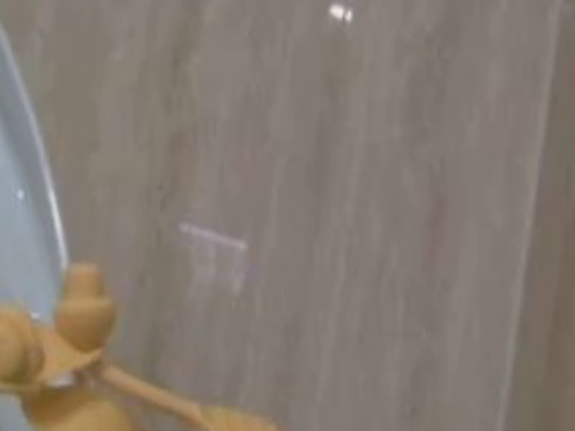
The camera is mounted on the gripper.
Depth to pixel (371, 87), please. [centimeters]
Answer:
Approximately 52.8 centimeters.
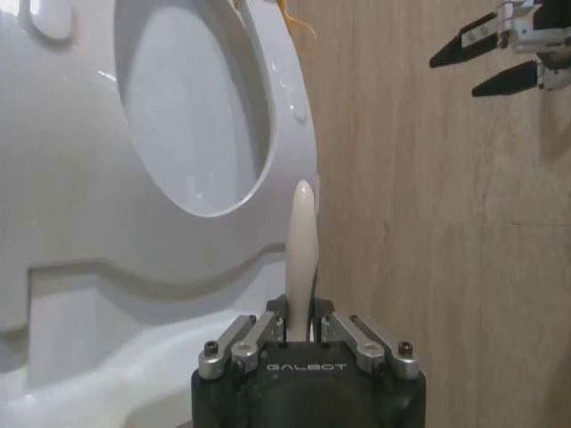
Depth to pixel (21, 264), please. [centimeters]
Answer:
Approximately 21.7 centimeters.
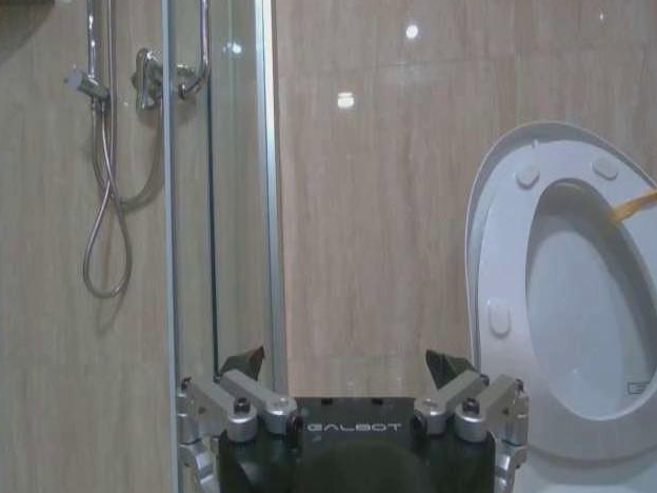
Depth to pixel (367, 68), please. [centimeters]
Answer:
Approximately 95.2 centimeters.
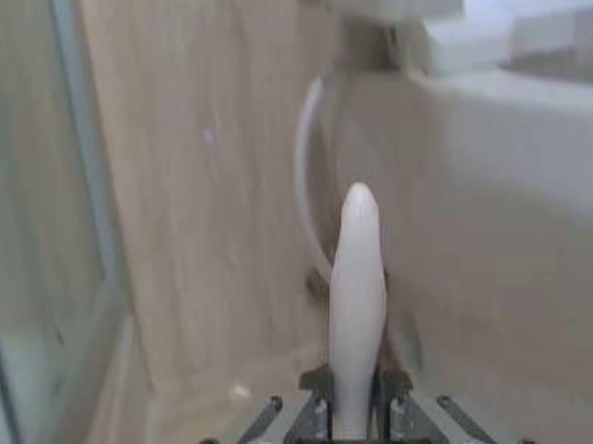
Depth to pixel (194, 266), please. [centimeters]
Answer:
Approximately 75.9 centimeters.
